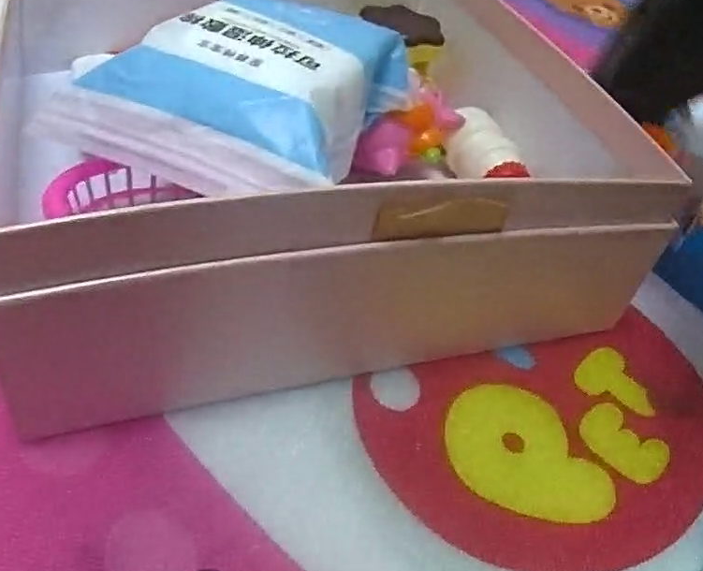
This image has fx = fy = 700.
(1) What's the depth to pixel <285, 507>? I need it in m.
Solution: The camera is 0.165 metres from pixel <285, 507>.
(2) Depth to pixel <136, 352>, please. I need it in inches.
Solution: 6.2 inches from the camera.
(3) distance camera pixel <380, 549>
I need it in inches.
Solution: I'd say 6.3 inches.
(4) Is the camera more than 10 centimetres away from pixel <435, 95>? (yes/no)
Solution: Yes.
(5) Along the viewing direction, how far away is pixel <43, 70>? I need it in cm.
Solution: Roughly 28.5 centimetres from the viewpoint.
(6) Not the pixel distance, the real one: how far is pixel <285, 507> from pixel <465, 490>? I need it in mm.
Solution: About 49 millimetres apart.
